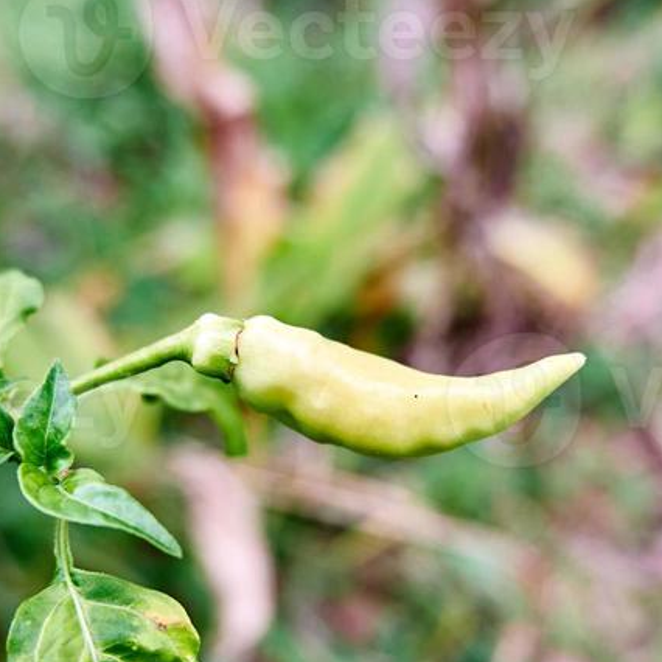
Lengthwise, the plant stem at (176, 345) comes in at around 2 centimeters.
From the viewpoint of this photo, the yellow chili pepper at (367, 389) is 16 centimeters away.
